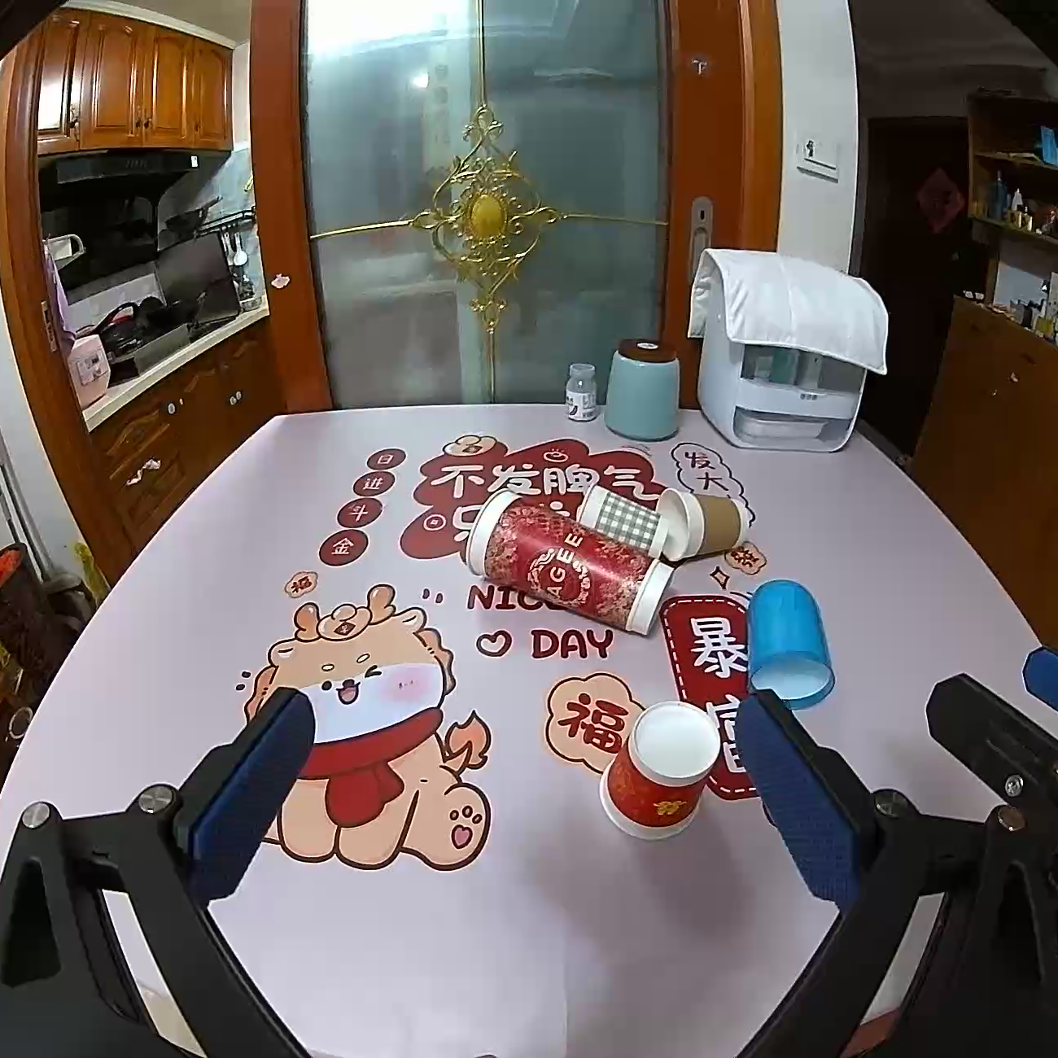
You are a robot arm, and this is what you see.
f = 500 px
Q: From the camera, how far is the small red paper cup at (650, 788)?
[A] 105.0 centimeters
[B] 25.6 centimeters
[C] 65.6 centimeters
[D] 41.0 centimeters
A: [B]
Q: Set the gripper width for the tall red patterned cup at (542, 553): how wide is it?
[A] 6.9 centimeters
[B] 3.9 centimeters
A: [A]
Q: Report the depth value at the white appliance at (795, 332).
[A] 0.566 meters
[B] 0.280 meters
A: [A]
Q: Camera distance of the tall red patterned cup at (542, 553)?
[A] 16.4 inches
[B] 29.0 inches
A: [A]
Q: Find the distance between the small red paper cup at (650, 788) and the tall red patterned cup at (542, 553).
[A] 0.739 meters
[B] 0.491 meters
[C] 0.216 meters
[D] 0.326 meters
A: [C]
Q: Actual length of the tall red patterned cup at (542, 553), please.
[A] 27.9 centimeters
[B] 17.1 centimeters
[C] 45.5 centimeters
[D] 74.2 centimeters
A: [B]
